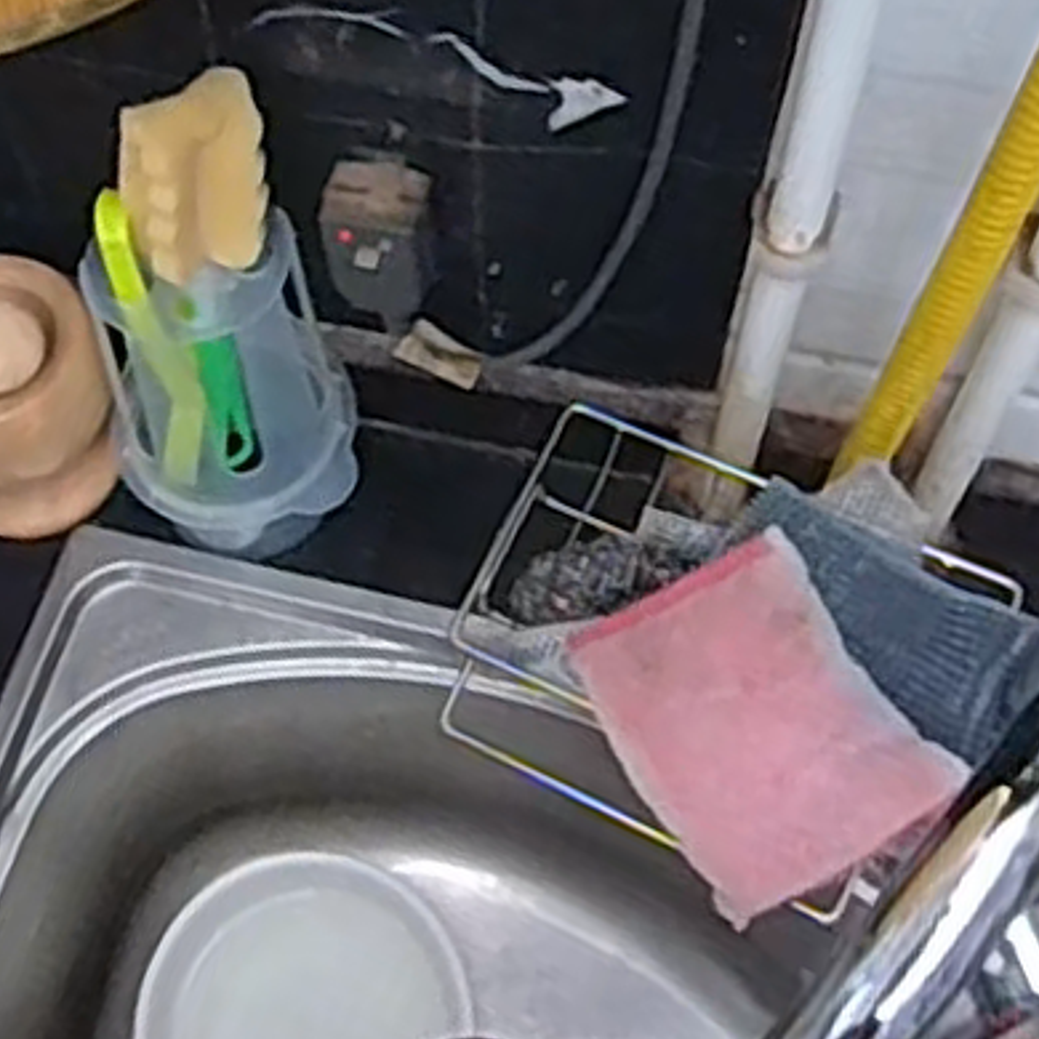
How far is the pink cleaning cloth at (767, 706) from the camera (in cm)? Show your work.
Edges: (669, 585), (860, 865)
Physical size ≈ 11.3 cm
Size in the image = √((860 - 669)² + (865 - 585)²) = 339 px
Focal length ≈ 1500 px
Depth = focal length · physical size / size in the image = 1500 · 11.3 / 339 = 50.0 cm
